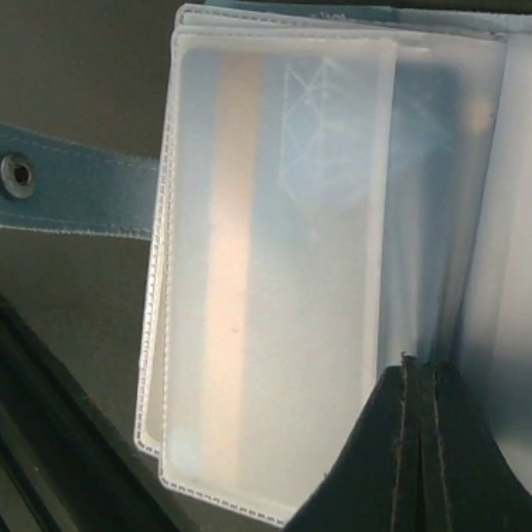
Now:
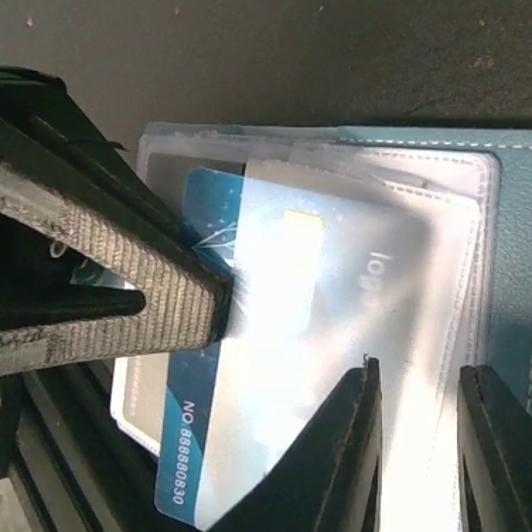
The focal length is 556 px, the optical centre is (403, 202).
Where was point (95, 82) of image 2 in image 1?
[57, 51]
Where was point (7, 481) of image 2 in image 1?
out of view
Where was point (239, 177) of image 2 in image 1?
moved
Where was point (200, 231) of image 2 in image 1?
moved
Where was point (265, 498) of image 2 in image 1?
on the gripper
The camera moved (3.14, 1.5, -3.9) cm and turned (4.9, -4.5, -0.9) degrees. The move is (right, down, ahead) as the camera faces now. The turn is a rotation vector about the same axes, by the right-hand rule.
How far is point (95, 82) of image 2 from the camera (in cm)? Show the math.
Match in image 1: (57, 51)
Lens distortion: small
Without the rotation = (57, 51) rotated by (-4.9, 4.5, 0.9) degrees = (123, 102)
Parallax in x = 123 - 95 = 28 px
Pixels from centre = 123 - 403 = -280 px
Depth = (focal length · move right - pixels from centre · move ahead) / parallax = (556 · 3.14 - (-280) · (-3.9)) / 28 = (1745.84 - 1092) / 28 = 653.84 / 28 = 23.4 cm
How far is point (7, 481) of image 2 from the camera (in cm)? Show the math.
Match in image 1: out of view, so can't triangulate
Estimated depth ≈ 26.5 cm
